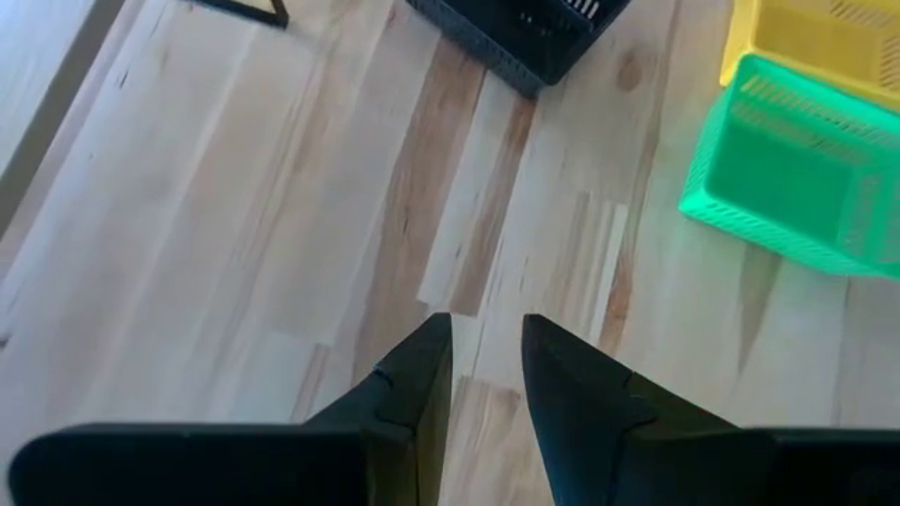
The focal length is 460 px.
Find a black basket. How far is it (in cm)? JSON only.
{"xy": [529, 37], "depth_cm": 34.3}
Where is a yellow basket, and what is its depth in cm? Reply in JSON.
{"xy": [830, 37], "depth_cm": 38.3}
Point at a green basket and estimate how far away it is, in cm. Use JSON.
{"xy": [792, 184], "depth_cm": 35.3}
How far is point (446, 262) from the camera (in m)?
0.330
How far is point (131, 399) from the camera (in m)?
0.297
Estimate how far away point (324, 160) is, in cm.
33.8
